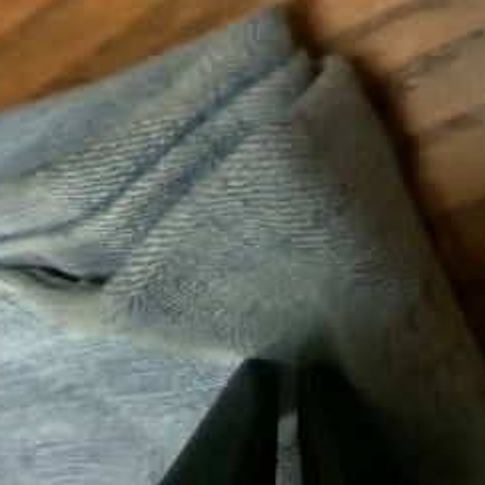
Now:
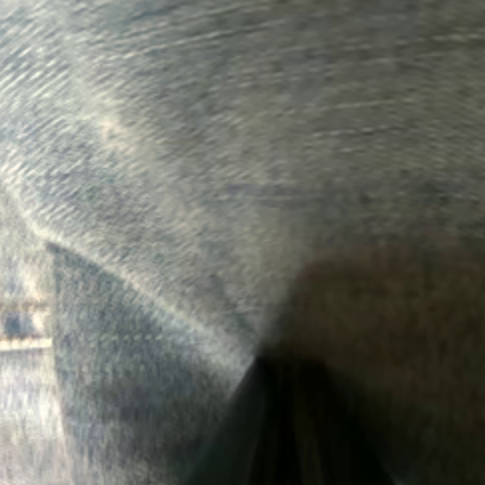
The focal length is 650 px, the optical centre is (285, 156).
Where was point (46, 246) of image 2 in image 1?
out of view
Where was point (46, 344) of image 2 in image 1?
out of view
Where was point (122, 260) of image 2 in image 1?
out of view
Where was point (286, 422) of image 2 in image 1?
on the gripper
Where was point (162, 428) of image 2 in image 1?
out of view
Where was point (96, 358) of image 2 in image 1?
out of view
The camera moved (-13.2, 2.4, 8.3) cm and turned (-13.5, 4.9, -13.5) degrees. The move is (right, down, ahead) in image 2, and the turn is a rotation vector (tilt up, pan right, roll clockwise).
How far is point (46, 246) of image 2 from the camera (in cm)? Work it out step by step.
Same point in image 1: out of view, so can't triangulate
Estimated depth ≈ 12.5 cm
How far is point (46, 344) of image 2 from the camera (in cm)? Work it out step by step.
Same point in image 1: out of view, so can't triangulate
Estimated depth ≈ 13.0 cm
